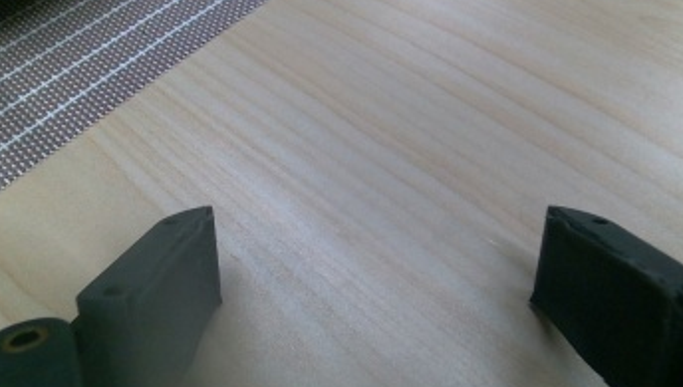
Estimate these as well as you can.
The surface at x=16, y=255 appears at a camera distance of 10.8 cm.
The camera is separated from the surface at x=134, y=237 by 11.0 cm.
The camera's distance to the surface at x=56, y=247 comes out to 10.9 cm.
The surface at x=618, y=179 has a depth from the camera of 12.0 cm.
